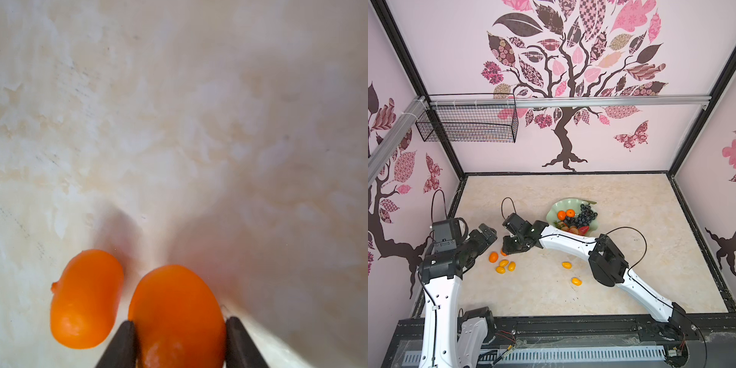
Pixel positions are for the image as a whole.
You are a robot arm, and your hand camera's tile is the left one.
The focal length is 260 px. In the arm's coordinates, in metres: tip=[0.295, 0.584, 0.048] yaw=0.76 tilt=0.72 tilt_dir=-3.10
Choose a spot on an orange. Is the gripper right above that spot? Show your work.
Orange: at (178, 349)
Spot straight below the gripper: (178, 332)
Gap right in the image ≈ 0.007 m
Gap up in the image ≈ 0.003 m
Image right, in the arm's axes = (cos(yaw), sin(yaw)) = (cos(0.76), sin(0.76)) = (0.725, 0.689)
Image up, in the arm's axes = (-sin(yaw), cos(yaw)) = (-0.689, 0.725)
Move = gap right · image right + gap up · image up = 0.007 · (0.725, 0.689) + 0.003 · (-0.689, 0.725) = (0.003, 0.007) m
New position = tip + move = (0.295, 0.584) + (0.003, 0.007) = (0.298, 0.591) m
Length of the move = √(0.003² + 0.007²) = 0.008 m
Lined up (within 0.02 m)? 0.008 < 0.02, so yes
